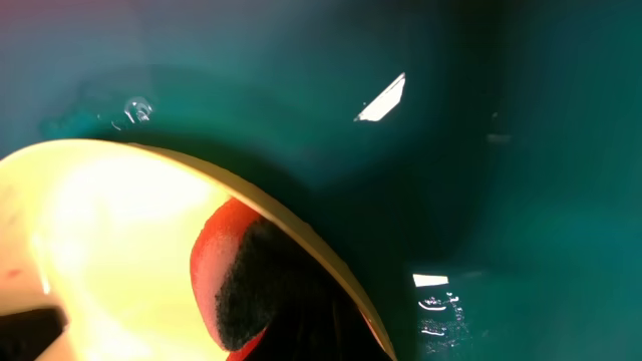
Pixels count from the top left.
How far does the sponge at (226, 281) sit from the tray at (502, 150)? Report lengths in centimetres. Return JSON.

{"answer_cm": 8.7}

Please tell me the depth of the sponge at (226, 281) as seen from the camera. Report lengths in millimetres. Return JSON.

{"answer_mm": 103}

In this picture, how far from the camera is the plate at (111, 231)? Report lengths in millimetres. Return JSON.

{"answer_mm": 126}

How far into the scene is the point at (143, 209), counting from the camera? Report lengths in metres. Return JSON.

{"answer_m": 0.116}

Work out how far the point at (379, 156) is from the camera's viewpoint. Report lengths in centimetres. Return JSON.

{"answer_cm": 8.6}

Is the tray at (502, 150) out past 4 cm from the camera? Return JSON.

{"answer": true}

